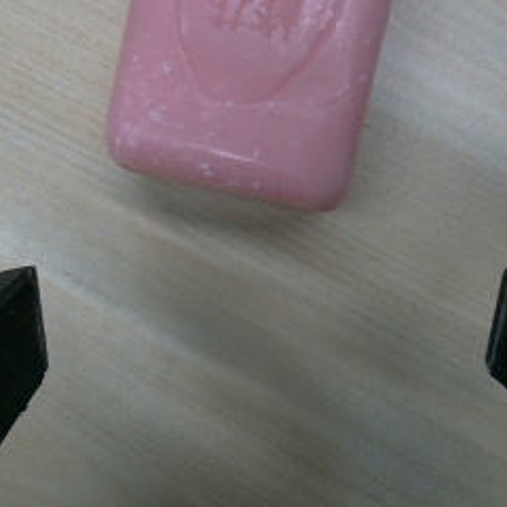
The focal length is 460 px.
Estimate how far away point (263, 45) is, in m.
0.090
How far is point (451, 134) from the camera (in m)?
0.117
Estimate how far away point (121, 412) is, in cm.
13.1
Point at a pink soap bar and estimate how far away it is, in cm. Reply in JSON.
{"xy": [239, 100], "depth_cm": 9.1}
